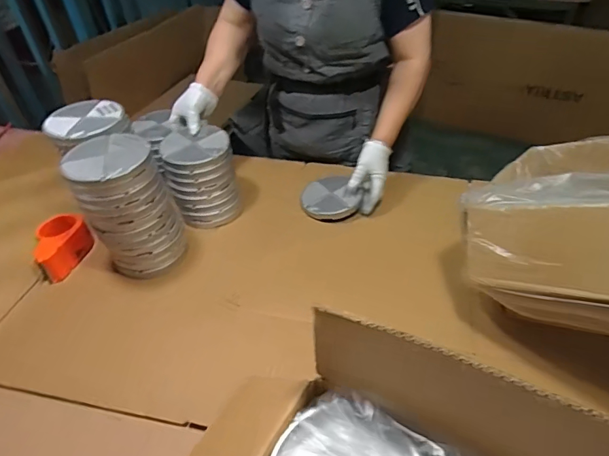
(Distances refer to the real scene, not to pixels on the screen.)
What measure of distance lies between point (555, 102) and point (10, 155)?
194.4cm

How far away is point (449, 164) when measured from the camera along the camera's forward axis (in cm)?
209.4

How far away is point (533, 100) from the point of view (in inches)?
71.72

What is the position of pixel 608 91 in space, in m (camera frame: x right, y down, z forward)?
(1.173, -0.526, 1.618)

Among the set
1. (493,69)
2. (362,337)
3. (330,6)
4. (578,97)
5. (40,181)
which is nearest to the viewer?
(362,337)

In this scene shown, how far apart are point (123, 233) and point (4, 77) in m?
1.134

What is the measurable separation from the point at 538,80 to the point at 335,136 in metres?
1.267

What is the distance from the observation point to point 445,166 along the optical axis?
82.58 inches

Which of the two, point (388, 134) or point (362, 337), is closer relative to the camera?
point (362, 337)

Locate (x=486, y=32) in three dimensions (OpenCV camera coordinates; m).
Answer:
(0.781, -0.838, 1.830)

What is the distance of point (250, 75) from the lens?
7.357 ft

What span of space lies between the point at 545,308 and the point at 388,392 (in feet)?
0.952

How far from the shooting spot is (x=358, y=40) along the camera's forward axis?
835 mm

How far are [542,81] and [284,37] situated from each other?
1.392 metres

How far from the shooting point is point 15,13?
1.486 m

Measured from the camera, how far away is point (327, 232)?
869mm

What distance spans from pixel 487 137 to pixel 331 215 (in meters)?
1.400

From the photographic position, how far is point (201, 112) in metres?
0.909

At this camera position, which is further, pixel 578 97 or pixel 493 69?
pixel 493 69

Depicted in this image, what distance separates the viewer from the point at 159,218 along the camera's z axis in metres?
0.780

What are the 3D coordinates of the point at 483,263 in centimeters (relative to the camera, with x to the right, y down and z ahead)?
(26.1, 5.2, 62.2)

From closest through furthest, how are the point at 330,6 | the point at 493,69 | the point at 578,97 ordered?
the point at 330,6, the point at 578,97, the point at 493,69

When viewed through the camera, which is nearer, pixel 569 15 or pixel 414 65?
pixel 414 65
